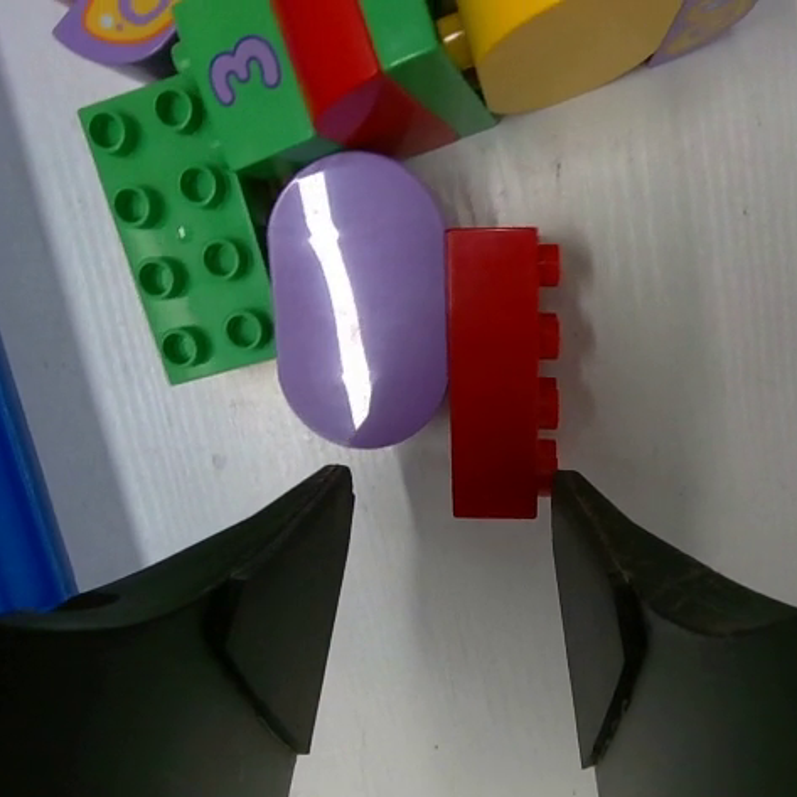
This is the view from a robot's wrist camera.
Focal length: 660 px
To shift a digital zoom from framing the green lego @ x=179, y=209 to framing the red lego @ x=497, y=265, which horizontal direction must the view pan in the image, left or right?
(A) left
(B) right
B
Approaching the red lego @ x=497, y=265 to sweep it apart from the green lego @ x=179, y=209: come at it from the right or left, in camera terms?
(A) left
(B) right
A
